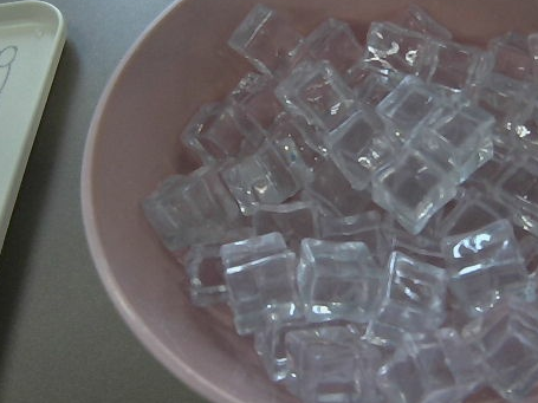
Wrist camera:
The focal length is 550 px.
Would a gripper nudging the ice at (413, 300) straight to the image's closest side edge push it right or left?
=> right
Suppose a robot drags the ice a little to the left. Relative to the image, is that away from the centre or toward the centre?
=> toward the centre
